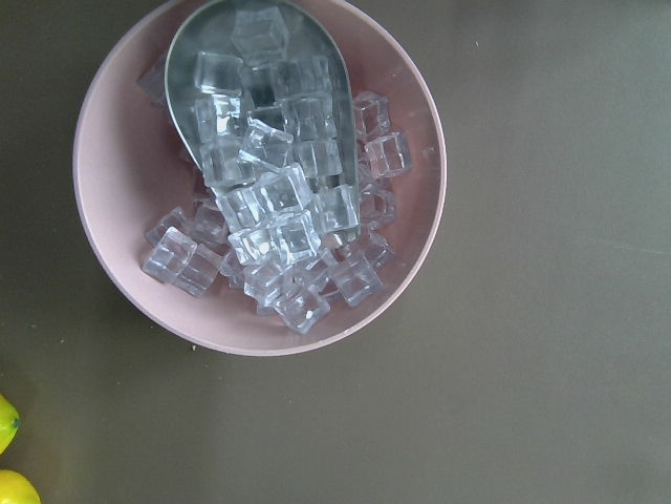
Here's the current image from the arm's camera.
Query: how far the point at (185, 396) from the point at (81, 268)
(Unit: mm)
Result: 124
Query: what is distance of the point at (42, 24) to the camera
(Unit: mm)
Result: 341
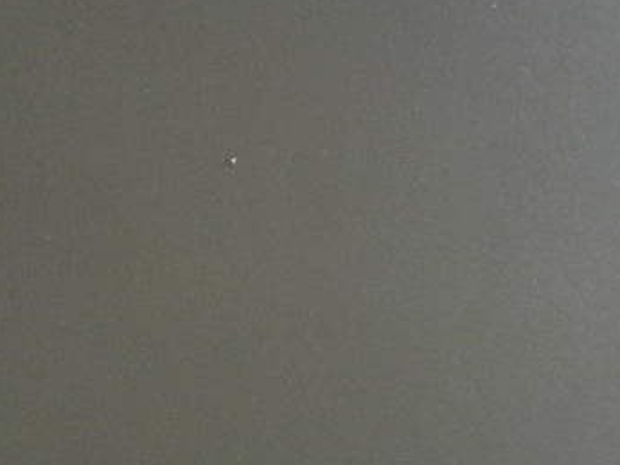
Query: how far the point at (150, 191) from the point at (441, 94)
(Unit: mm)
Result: 105
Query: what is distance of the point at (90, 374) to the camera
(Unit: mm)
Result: 266
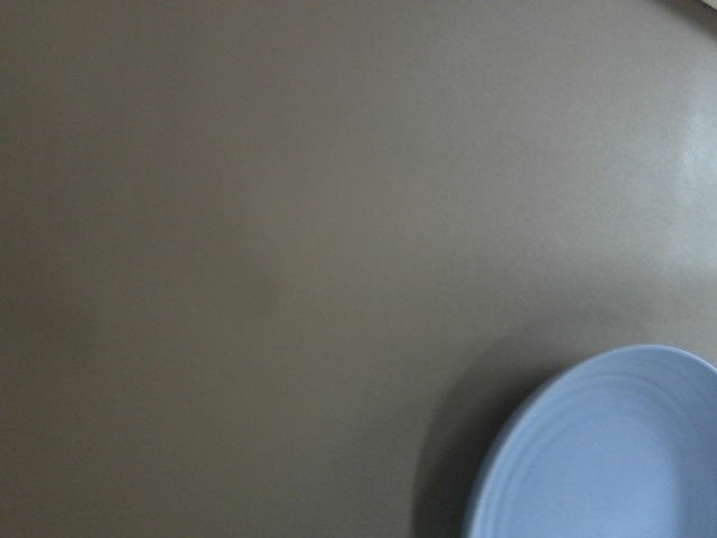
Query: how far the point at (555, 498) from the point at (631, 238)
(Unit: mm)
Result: 160
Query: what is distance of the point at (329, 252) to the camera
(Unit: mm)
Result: 251
